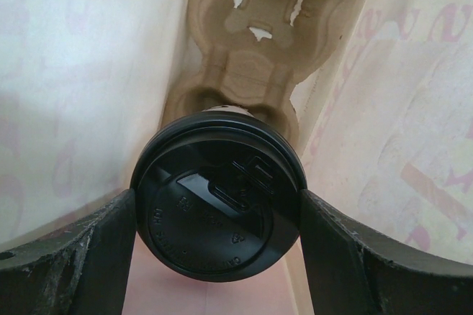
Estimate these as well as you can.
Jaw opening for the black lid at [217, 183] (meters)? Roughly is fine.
My estimate is 0.07 m.
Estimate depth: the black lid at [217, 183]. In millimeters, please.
It's 131 mm away.
